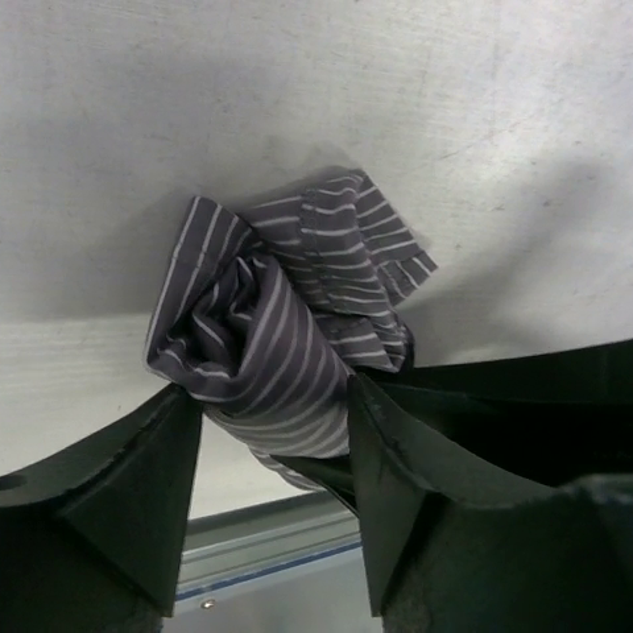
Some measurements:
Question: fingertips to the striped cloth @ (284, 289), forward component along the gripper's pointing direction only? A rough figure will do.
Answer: Approximately 0.02 metres.

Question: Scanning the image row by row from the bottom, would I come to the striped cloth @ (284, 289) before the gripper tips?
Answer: No.

